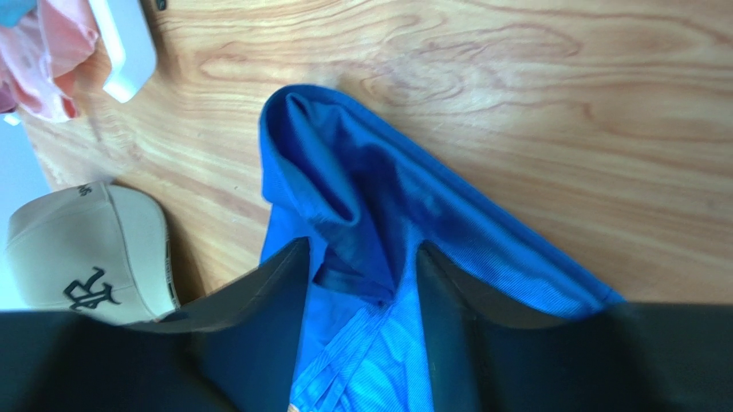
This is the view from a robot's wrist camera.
please estimate depth for the tan cap at [86, 253]
Answer in inches. Roughly is fine.
14 inches.
Can you measure the tan cap at [86, 253] to the spot at pixel [662, 249]? Answer in inches. Roughly is fine.
18 inches.
Tell me: the spot at pixel [45, 63] or the spot at pixel [708, 196], which is nearer the camera?
The spot at pixel [708, 196].
Tell me if the spot at pixel [36, 236] is beyond 31 inches from the camera.
No.
Estimate the camera's range to the spot at pixel [716, 156]. Answer in inches. Roughly is fine.
4 inches.
For the log: distance between the spot at pixel [718, 193] and the spot at pixel [45, 63]? Answer in inches. Roughly is fine.
17 inches.
Quick check: how far is the spot at pixel [716, 156] from the spot at pixel [547, 71]? Answer in inches. Roughly is fine.
2 inches.
Where along the depth axis is the spot at pixel [662, 249], counting from the camera? Answer in inches. Roughly is fine.
4 inches.
